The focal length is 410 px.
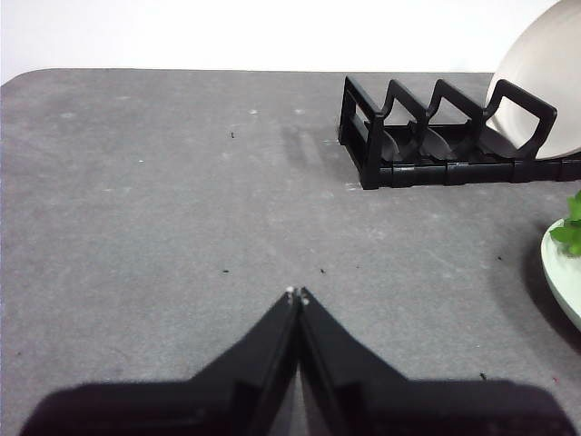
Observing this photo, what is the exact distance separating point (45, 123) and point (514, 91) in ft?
1.782

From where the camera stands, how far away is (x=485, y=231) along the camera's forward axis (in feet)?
1.189

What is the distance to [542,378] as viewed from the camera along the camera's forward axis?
0.800 ft

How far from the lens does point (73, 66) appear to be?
68.2 centimetres

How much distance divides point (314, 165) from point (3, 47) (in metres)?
0.567

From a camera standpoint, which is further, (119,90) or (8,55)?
(8,55)

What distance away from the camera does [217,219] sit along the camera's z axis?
357 millimetres

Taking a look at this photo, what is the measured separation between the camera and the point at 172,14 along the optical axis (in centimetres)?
65.9

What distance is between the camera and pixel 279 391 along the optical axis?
0.306 feet

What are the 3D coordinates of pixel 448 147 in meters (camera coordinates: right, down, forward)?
(0.166, -0.078, 0.452)

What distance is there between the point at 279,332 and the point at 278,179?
1.075 feet

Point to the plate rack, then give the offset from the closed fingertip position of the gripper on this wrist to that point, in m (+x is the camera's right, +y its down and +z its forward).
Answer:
(436, 137), offset (0.154, -0.117, 0.327)

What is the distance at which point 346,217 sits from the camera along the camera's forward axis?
0.370 m

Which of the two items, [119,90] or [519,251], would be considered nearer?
[519,251]

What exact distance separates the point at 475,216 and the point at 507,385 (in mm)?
350

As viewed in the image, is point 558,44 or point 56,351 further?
point 558,44

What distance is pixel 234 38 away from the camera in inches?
27.27

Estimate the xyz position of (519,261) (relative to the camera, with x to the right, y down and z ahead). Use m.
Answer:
(0.177, 0.034, 0.330)
